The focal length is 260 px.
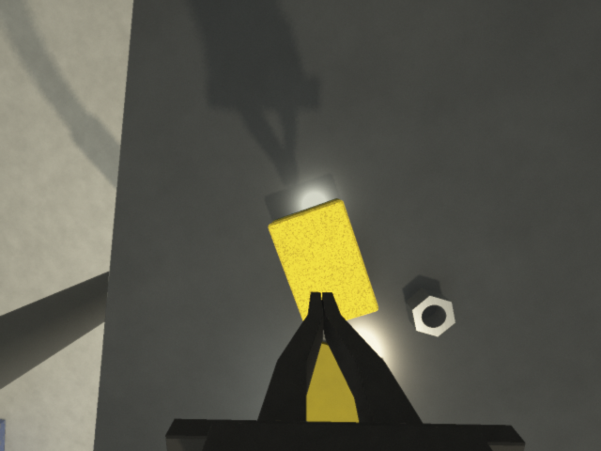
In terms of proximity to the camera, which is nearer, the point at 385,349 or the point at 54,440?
the point at 385,349

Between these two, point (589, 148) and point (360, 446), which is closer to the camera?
point (360, 446)

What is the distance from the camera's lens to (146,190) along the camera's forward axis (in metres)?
0.277

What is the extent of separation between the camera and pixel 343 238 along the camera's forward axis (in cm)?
24.0

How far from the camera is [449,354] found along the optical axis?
0.288 metres

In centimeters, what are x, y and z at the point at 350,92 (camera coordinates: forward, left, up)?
(25.4, -4.9, 12.9)

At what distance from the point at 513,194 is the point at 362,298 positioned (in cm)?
18.3

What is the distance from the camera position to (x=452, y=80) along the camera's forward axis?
0.249 meters

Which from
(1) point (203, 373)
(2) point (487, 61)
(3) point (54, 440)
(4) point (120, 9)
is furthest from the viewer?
(3) point (54, 440)

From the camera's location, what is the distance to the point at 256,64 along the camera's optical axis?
25.4cm

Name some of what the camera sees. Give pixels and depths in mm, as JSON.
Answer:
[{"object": "nut", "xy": [435, 319], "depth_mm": 274}, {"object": "sponge", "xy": [323, 258], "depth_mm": 244}]

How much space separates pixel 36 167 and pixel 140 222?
0.996 meters

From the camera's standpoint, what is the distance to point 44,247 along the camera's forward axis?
3.129ft

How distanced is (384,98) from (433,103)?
0.154 feet

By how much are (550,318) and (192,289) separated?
38.5cm

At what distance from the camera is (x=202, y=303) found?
292 mm

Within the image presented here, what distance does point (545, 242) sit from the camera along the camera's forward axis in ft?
0.875

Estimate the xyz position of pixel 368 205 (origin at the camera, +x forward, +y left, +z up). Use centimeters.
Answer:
(26.9, -7.0, 2.1)
